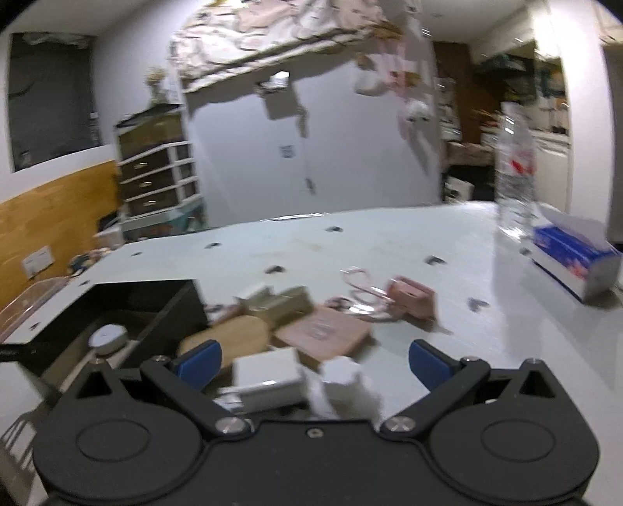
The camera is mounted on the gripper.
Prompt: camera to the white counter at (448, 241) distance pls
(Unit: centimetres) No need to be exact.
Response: Roughly 43cm

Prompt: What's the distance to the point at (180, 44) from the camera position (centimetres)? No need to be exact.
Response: Roughly 97cm

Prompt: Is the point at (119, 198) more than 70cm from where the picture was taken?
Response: Yes

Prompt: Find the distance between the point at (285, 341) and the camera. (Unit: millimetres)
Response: Roughly 262mm

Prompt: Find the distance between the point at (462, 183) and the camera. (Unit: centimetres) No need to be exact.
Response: Roughly 108cm

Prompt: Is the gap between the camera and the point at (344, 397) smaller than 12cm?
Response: No

